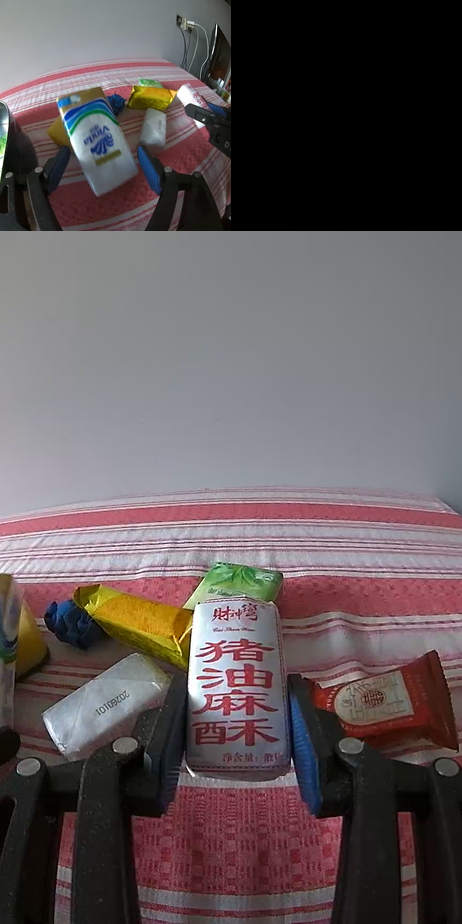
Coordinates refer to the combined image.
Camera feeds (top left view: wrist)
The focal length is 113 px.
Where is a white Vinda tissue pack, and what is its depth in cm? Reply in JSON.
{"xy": [101, 139], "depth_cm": 9.7}
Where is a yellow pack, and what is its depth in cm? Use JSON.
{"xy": [56, 134], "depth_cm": 12.4}
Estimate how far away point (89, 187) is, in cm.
10.5
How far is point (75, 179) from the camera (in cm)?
11.1
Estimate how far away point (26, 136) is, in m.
0.133
